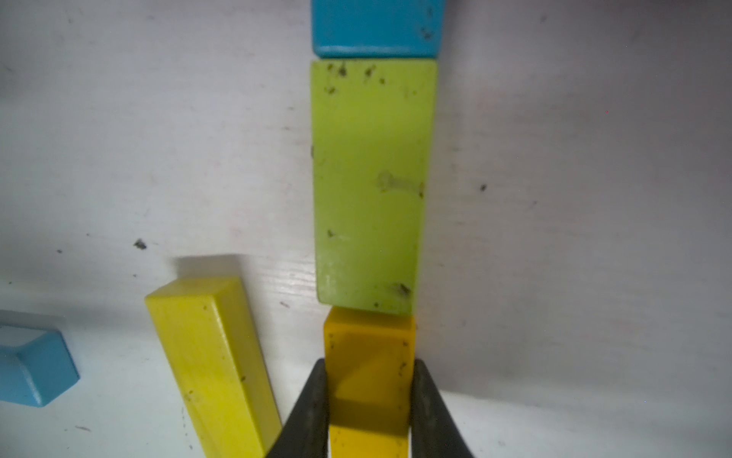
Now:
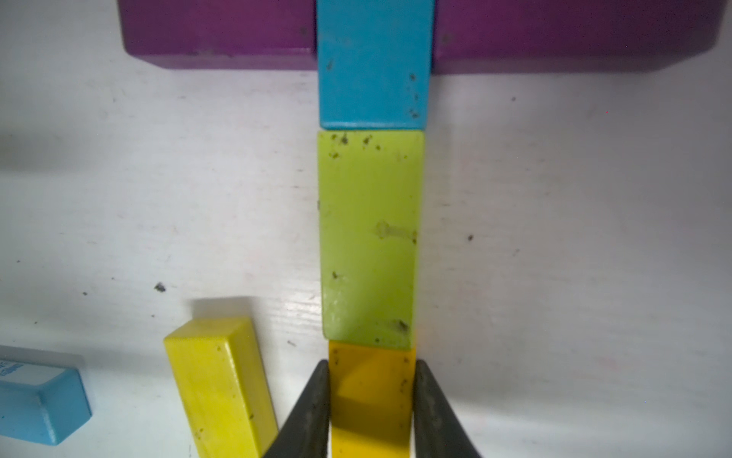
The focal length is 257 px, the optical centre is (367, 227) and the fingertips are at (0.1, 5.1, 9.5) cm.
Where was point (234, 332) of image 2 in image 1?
[221, 290]
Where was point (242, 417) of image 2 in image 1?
[233, 379]
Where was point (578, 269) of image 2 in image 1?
[599, 224]
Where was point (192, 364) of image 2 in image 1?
[178, 324]
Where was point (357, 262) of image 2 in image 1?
[355, 218]
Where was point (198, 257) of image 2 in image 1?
[180, 211]
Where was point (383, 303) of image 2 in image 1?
[383, 264]
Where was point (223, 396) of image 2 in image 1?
[212, 358]
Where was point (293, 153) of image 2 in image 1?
[283, 87]
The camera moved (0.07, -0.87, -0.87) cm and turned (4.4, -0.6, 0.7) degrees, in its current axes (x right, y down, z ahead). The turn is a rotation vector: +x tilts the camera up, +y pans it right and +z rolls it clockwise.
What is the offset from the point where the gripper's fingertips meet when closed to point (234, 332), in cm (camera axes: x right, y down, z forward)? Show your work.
Match in image 1: (221, 290)
Lens distortion: small, but non-square pixels can throw off triangulation
Depth ≈ 9.6 cm
Right of the camera ≈ -5.0 cm
Down from the camera ≈ 3.7 cm
From the fingertips = (right, down, depth) - fingertips = (-5.0, 3.7, 9.6) - (0.1, 5.1, 9.5) = (-5.1, -1.4, 0.1) cm
Is that point where the fingertips would close? no
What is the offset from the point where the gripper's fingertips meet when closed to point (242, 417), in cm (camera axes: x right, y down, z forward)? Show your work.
Match in image 1: (233, 379)
Lens distortion: small
Corrected for the turn = (233, 379) rotated by (-4.4, 0.6, -0.7) degrees = (232, 408)
Shift in x = 232 - 242 = -10 px
Pixels from centre = 232 - 367 = -135 px
Depth = (focal length · move right - pixels from centre · move ahead) / shift = (257 · 0.07 - (-135) · (-0.87)) / (-10) = (17.99 - 117.45) / (-10) = -99.46 / (-10) = 9.9 cm
Right of the camera ≈ -4.8 cm
Down from the camera ≈ 6.9 cm
From the fingertips = (right, down, depth) - fingertips = (-4.8, 6.9, 9.9) - (0.1, 5.1, 9.5) = (-4.9, 1.8, 0.4) cm
Is that point where the fingertips would close? maybe
